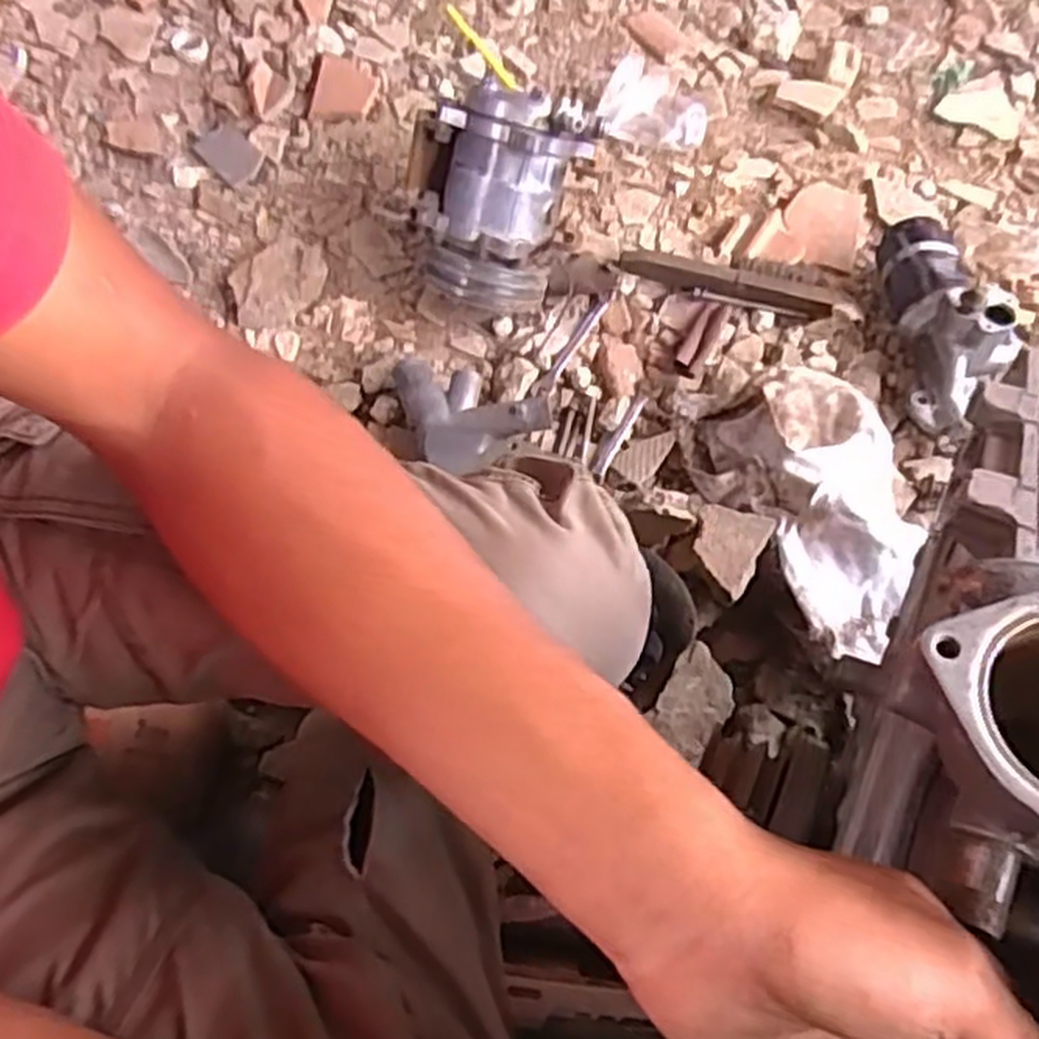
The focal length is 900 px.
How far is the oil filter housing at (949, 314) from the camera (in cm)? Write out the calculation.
Endpoints: (909, 217), (963, 436)
Actual size ≈ 23.1 cm
Size in pixels = √((963 - 909)² + (436 - 217)²) = 226 px
Distance = focal length · actual size / size in pixels = 900 · 23.1 / 226 = 92.0 cm
